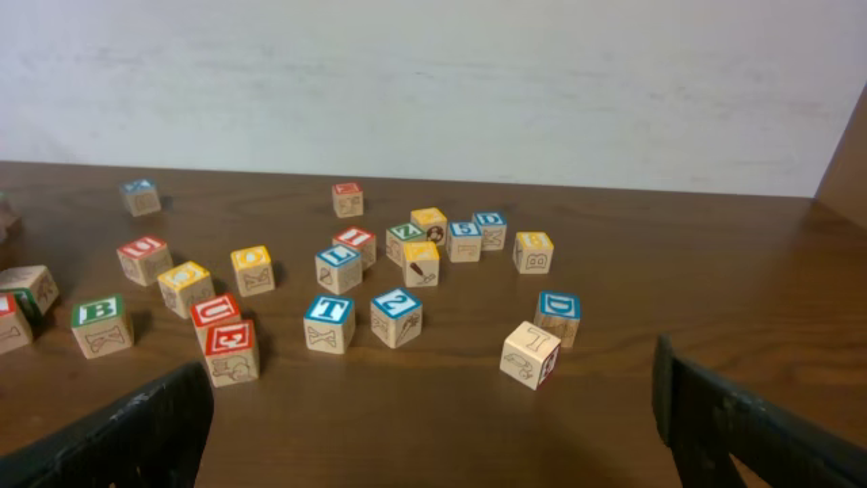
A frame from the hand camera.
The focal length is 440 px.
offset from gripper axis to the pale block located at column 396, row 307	1.0 inches to the left, 4.4 inches down
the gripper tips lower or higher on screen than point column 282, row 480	higher
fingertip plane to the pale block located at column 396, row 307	8.3 inches
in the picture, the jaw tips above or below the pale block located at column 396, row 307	below
